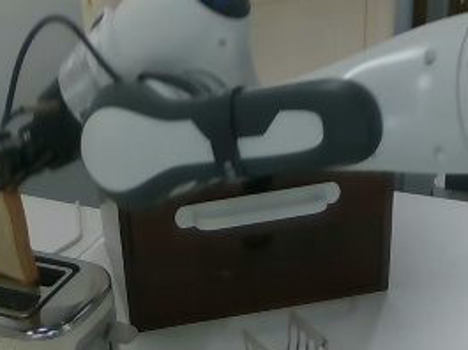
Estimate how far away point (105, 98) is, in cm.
83.8
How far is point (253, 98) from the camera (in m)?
0.758
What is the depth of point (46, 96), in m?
1.004
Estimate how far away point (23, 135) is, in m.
1.031
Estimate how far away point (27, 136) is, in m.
1.030
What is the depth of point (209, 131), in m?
0.781
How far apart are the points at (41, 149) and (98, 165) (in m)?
0.221
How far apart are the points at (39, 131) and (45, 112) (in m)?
0.021
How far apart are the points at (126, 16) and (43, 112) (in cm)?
15.0
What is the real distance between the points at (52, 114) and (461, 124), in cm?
41.8
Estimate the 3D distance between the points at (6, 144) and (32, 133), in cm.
2.8
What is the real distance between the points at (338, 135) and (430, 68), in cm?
7.3
